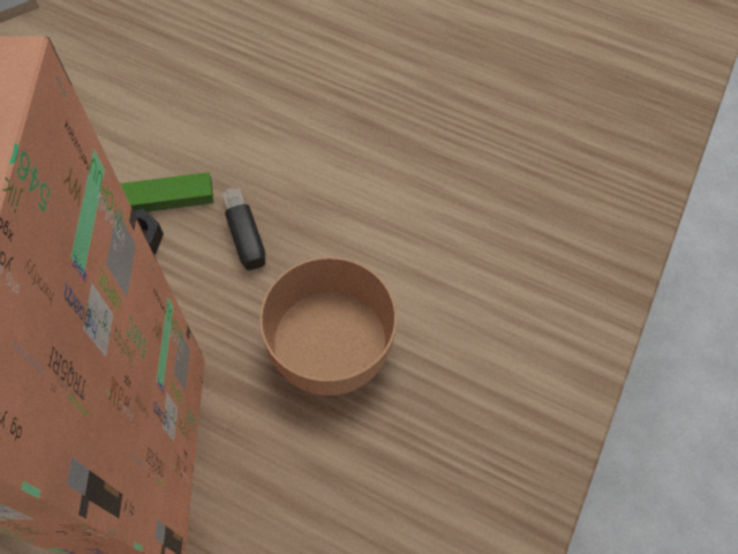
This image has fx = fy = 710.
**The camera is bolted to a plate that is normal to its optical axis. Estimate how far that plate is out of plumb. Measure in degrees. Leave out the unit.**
62

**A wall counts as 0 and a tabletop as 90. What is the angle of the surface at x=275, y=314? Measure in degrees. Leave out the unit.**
9

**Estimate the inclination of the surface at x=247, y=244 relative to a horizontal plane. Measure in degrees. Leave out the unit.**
2

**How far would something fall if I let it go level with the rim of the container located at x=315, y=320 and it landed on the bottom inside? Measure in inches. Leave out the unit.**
1.3

